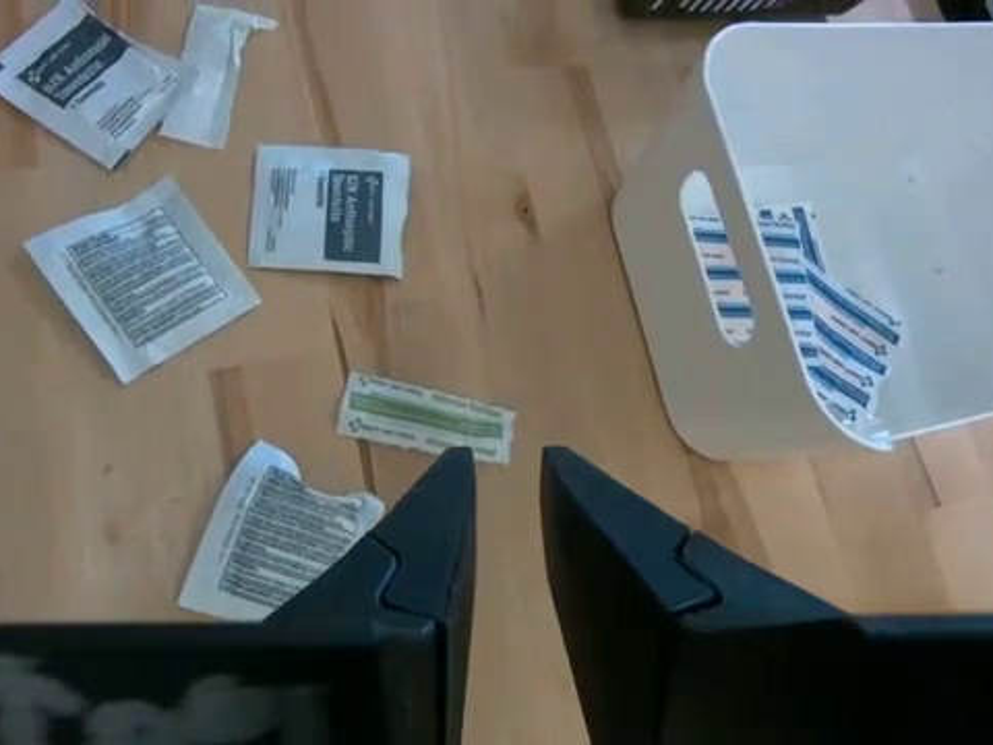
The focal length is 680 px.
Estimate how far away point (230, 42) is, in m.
0.257
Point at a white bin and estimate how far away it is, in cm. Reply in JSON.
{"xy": [909, 125], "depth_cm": 29.1}
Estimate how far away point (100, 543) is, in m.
0.202
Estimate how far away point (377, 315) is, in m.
0.242
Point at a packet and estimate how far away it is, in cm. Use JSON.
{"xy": [152, 286], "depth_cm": 22.3}
